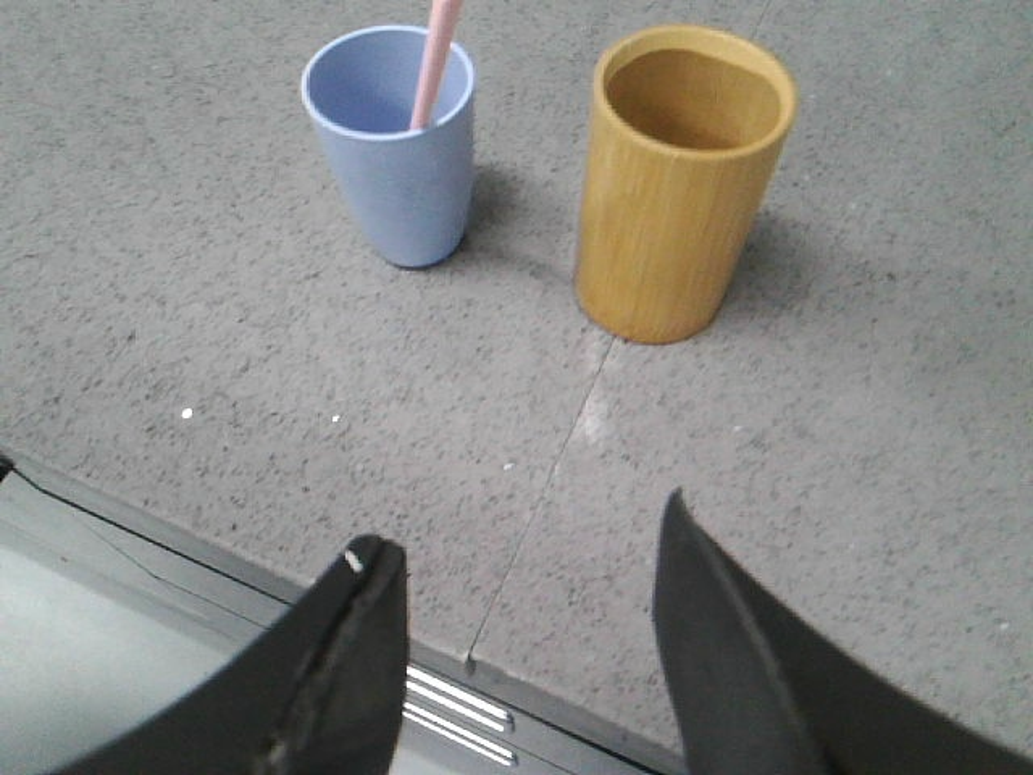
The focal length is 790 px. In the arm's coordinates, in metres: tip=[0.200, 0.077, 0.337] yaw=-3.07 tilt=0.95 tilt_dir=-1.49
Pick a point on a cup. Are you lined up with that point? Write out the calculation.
Cup: at (404, 178)
Where the gripper would land if lowered vertically: below the image
Error right in the image: about -0.055 m
Error up in the image: about 0.237 m
Image right, in the arm's axes = (cos(yaw), sin(yaw)) = (cos(-3.07), sin(-3.07)) = (-0.997, -0.072)
Image up, in the arm's axes = (-sin(yaw), cos(yaw)) = (0.072, -0.997)
Move = error right * image right + error up * image up = -0.055 * (-0.997, -0.072) + 0.237 * (0.072, -0.997) = (0.072, -0.232) m
Goal = tip + move = (0.200, 0.077) + (0.072, -0.232) = (0.272, -0.155) m
Distance to move = sqrt(0.072^2 + (-0.232)^2) = 0.243 m
Lined up (within 0.02 m)? 0.243 >= 0.02, so no
